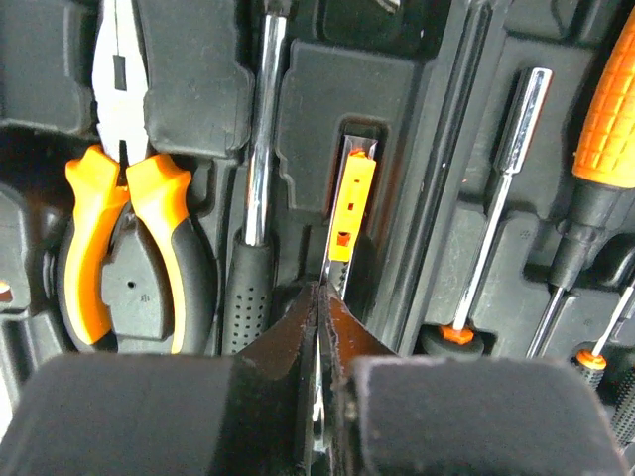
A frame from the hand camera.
I want to know how far the spot at <554, 92> is from the camera.
A: 0.218 meters B: 0.128 meters
Answer:
B
Which is the closer of the two, the spot at <497, 139> or the spot at <147, 29>?
A: the spot at <497, 139> B: the spot at <147, 29>
Answer:
B
How far off is the spot at <500, 232> from whoever took this picture?
A: 0.062 meters B: 0.092 meters C: 0.138 meters
Answer:
C
What distance is there between the spot at <156, 166> and the spot at <354, 280>?
A: 0.115 meters B: 0.055 meters C: 0.079 meters D: 0.167 meters
Answer:
C
Compute the depth of the spot at <354, 280> in camera coordinates.
A: 0.146 meters B: 0.269 meters C: 0.497 meters D: 0.079 meters
Answer:
A
Depth of the spot at <258, 167> from the viewer?
A: 0.243 meters B: 0.070 meters C: 0.452 meters D: 0.131 meters
Answer:
D
The spot at <258, 167> is how far from the spot at <554, 92>?
A: 0.102 meters B: 0.053 meters C: 0.014 meters D: 0.027 meters
Answer:
A
Quick one: depth of the spot at <156, 166>?
A: 0.126 meters B: 0.062 meters C: 0.257 meters
Answer:
A
